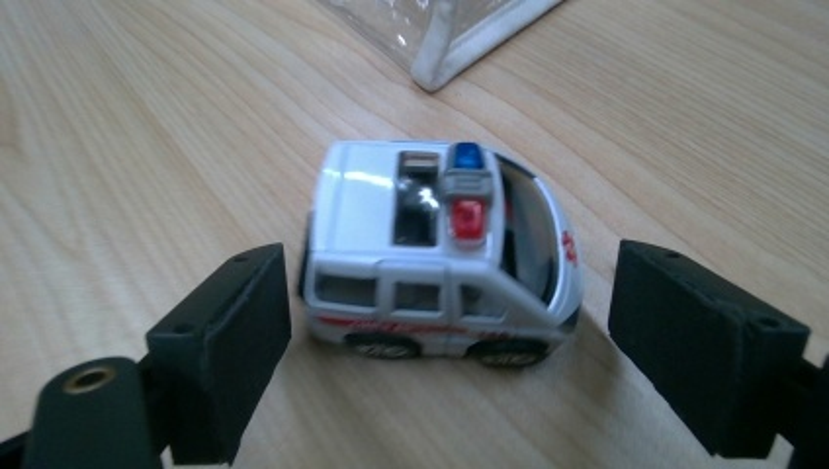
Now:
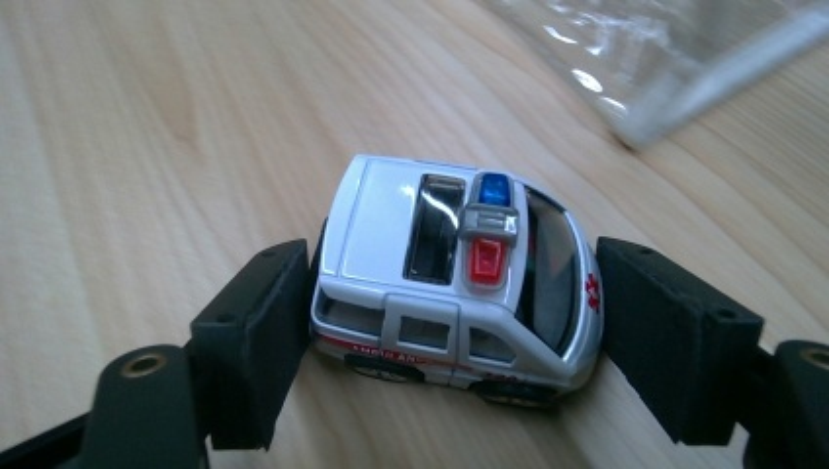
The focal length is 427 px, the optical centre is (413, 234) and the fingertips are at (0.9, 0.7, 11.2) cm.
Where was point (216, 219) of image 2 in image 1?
[43, 212]
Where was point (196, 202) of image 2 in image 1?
[22, 199]
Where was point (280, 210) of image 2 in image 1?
[106, 193]
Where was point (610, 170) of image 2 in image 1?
[413, 113]
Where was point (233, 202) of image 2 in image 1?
[60, 194]
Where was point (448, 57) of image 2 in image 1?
[265, 37]
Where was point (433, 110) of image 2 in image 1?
[252, 86]
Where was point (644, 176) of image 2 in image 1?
[441, 112]
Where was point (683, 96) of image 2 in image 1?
[464, 39]
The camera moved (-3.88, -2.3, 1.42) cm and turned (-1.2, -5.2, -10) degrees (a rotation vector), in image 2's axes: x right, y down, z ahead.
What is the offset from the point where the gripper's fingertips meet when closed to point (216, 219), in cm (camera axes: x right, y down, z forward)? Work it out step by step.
Match in image 1: (43, 212)
Lens distortion: small
With the camera's turn undone = (43, 212) rotated by (1.2, 5.2, 10) degrees = (114, 148)
Shift in x = 114 - 216 = -102 px
Pixels from centre = 114 - 413 = -299 px
Depth = (focal length · move right - pixels from centre · move ahead) / shift = (427 · (-3.88) - (-299) · 1.42) / (-102) = (-1656.76 - (-424.58)) / (-102) = -1232.18 / (-102) = 12.1 cm
Right of the camera = (x - centre x) · depth / focal length = (216 - 413) · 12.1 / 427 = -5.6 cm
Down from the camera = (y - centre y) · depth / focal length = (219 - 234) · 12.1 / 427 = -0.4 cm
From the fingertips = (right, down, depth) - fingertips = (-5.6, -0.4, 12.1) - (0.9, 0.7, 11.2) = (-6.5, -1.1, 0.9) cm
Would the fingertips close on that exact spot? no
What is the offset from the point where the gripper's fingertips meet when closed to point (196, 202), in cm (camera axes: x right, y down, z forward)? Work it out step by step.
Match in image 1: (22, 199)
Lens distortion: small
With the camera's turn undone = (22, 199) rotated by (1.2, 5.2, 10) degrees = (98, 133)
Shift in x = 98 - 196 = -98 px
Pixels from centre = 98 - 413 = -315 px
Depth = (focal length · move right - pixels from centre · move ahead) / shift = (427 · (-3.88) - (-315) · 1.42) / (-98) = (-1656.76 - (-447.3)) / (-98) = -1209.46 / (-98) = 12.3 cm
Right of the camera = (x - centre x) · depth / focal length = (196 - 413) · 12.3 / 427 = -6.3 cm
Down from the camera = (y - centre y) · depth / focal length = (202 - 234) · 12.3 / 427 = -0.9 cm
From the fingertips = (right, down, depth) - fingertips = (-6.3, -0.9, 12.3) - (0.9, 0.7, 11.2) = (-7.2, -1.6, 1.1) cm
Would the fingertips close on that exact spot? no
